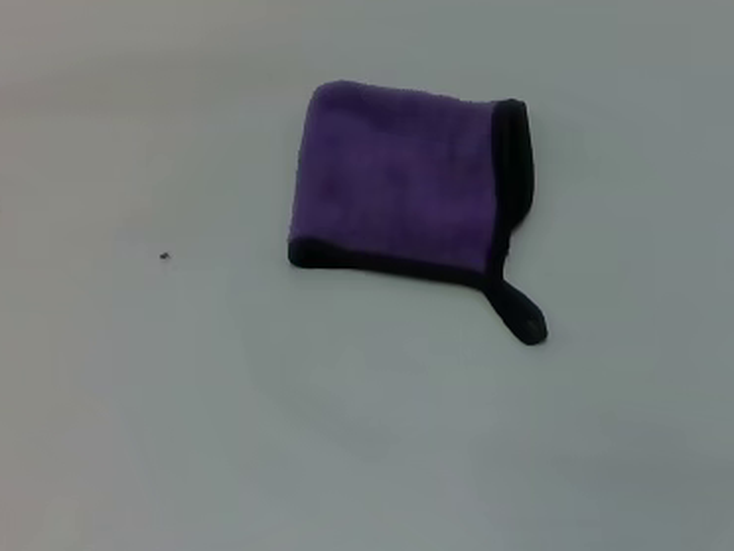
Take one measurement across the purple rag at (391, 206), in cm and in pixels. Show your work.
Actual span ≈ 11.4 cm
Opposite edges: (296, 196), (520, 221)
Apparent span = √((520 − 296)² + (221 − 196)²) = 225 px
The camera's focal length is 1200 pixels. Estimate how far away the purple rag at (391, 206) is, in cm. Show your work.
Distance from the camera = focal length × actual span / apparent span = 1200 × 11.4 / 225 = 60.8 cm
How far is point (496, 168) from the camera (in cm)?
61.9
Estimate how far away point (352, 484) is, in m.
0.53
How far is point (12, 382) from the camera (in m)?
0.56
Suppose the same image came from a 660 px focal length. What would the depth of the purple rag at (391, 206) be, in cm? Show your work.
Distance from the camera = focal length × actual span / apparent span = 660 × 11.4 / 225 = 33.4 cm
